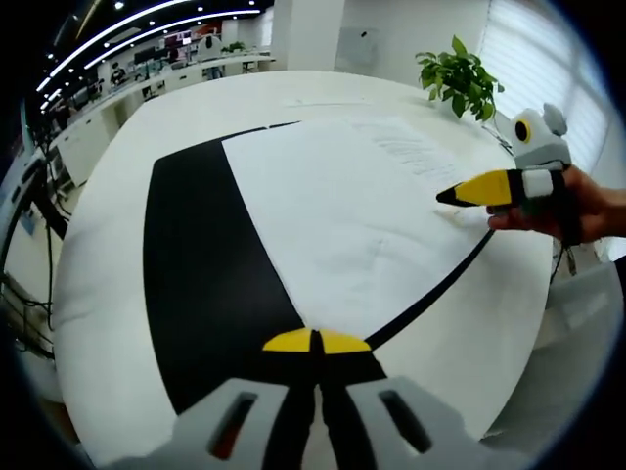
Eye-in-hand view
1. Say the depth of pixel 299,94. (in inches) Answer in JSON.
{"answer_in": 17}
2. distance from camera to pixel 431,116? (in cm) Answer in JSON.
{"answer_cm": 53}
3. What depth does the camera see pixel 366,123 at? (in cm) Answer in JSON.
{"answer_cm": 33}
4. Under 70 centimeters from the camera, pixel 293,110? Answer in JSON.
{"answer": true}
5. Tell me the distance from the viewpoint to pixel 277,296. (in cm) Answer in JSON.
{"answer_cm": 14}
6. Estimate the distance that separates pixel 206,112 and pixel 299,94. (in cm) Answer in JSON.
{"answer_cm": 24}
